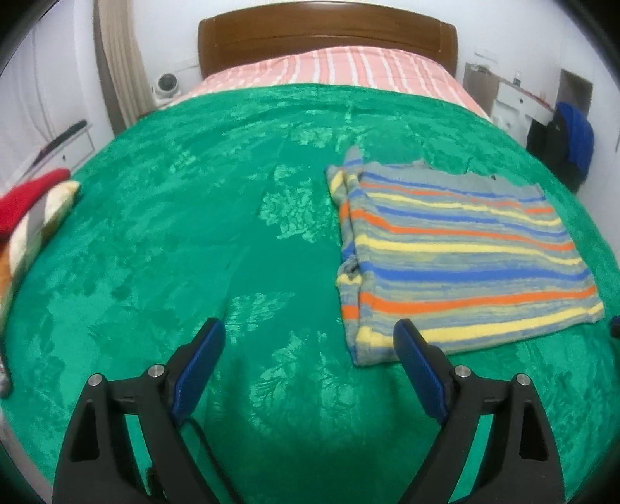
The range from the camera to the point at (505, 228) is 20 centimeters.
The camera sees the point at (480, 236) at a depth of 20 centimeters.
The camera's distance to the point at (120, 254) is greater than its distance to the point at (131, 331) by 5 centimeters.
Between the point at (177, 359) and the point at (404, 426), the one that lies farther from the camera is the point at (404, 426).
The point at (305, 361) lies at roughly 13 centimeters from the camera.
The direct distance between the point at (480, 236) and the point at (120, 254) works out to 37 centimeters.
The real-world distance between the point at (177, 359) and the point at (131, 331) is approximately 11 centimeters.
